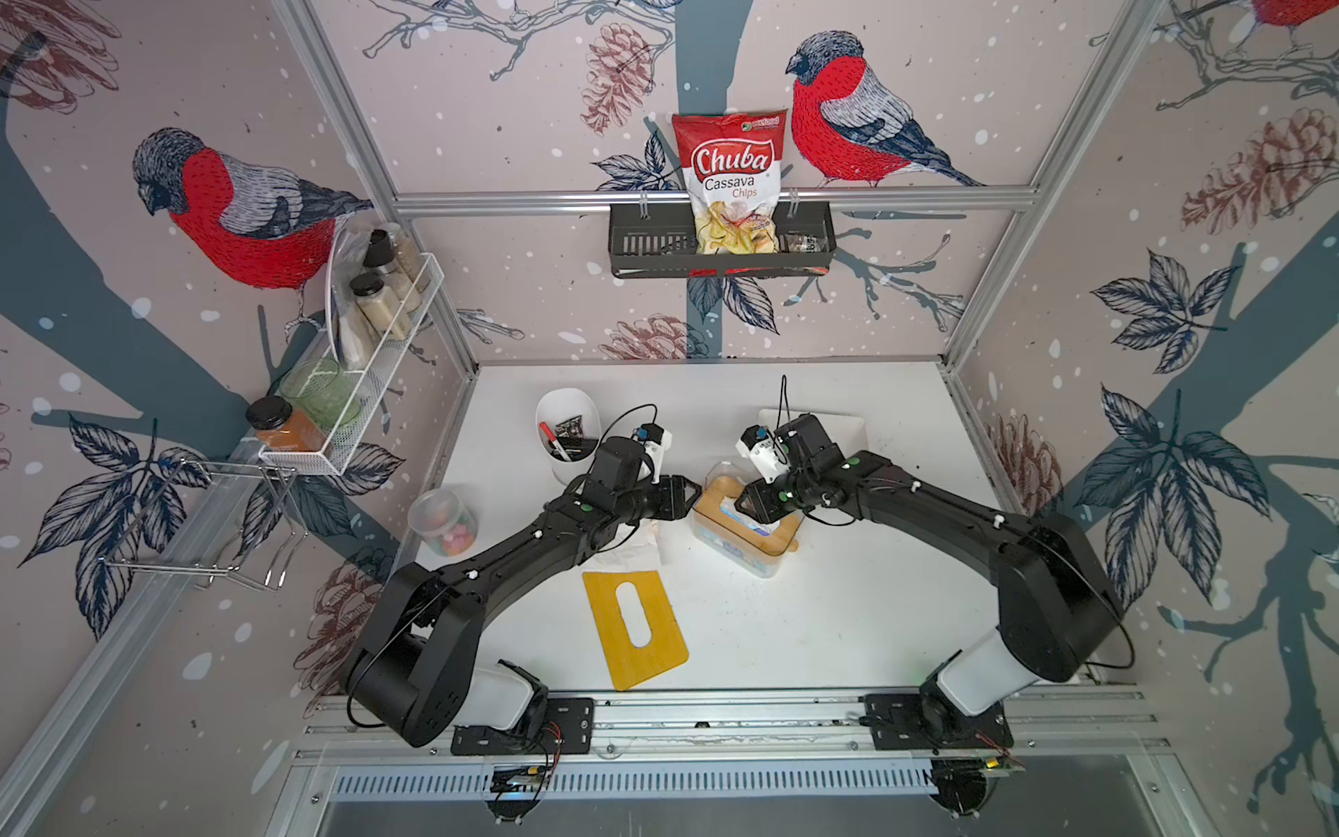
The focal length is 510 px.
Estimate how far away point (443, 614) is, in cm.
43.1
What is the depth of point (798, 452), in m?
0.71
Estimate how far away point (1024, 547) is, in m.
0.47
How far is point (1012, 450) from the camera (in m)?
1.07
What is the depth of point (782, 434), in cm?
71.7
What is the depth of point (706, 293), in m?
1.16
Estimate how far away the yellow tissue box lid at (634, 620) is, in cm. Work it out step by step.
Physical size ≈ 13.3 cm
Endpoints: (595, 634), (673, 607)
Apparent size = √((673 − 595)² + (634 − 607)²) = 83 px
Depth = focal length × physical size / apparent size = 510 × 13.3 / 83 = 81.7 cm
